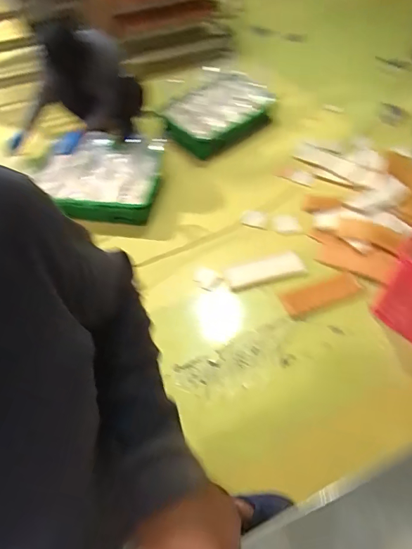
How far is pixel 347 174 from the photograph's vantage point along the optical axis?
7.098 ft

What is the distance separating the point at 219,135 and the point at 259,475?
5.562 feet

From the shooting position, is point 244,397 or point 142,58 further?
point 142,58

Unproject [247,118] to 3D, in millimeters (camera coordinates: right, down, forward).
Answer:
(239, -894, 2270)

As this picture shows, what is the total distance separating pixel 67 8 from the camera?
1898 millimetres

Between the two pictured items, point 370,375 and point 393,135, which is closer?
point 370,375

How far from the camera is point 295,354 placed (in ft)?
5.243

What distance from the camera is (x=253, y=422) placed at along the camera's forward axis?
1.427m

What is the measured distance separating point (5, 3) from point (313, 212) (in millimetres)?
1824

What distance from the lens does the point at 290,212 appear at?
2.037 m

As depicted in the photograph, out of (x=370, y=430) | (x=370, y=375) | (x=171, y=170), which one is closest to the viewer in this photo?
(x=370, y=430)

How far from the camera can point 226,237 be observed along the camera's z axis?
1992mm

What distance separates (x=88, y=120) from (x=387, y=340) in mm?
1916

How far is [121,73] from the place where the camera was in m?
2.025

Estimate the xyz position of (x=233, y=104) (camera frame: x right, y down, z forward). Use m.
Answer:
(0.164, -1.008, 2.350)

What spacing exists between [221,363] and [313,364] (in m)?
0.363

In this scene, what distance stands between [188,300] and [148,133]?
114.3cm

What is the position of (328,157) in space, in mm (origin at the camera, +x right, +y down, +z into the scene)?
(698, -666, 2260)

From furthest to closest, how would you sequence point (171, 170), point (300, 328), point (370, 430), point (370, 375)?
point (171, 170), point (300, 328), point (370, 375), point (370, 430)

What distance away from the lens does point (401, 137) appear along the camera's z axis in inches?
86.54

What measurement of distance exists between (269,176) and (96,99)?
3.391 ft

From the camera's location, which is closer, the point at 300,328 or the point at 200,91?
the point at 300,328

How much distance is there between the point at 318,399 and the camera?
1.453 metres
